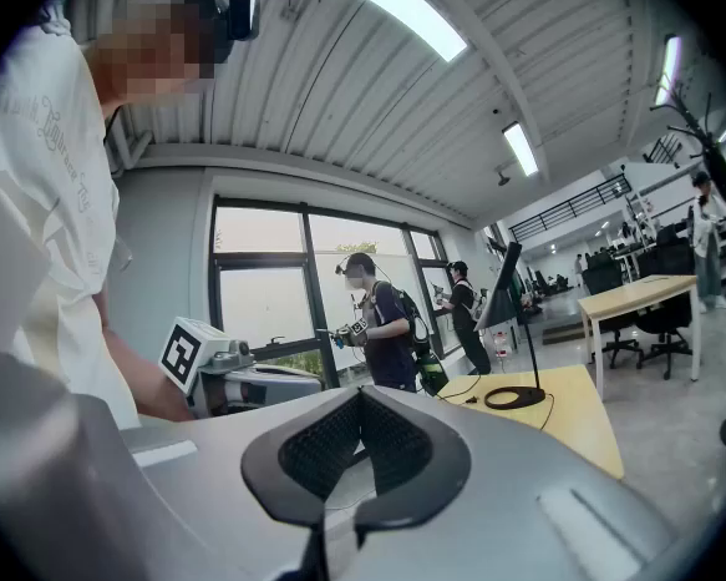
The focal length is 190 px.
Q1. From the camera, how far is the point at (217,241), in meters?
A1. 1.418 meters

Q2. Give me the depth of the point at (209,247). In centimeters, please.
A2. 130.6 centimeters

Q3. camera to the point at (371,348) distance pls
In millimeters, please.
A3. 1146 millimeters

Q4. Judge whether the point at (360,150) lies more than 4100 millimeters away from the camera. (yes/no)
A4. No

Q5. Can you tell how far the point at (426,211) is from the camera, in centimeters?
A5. 287.3 centimeters

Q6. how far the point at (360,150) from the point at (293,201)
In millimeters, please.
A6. 922 millimeters

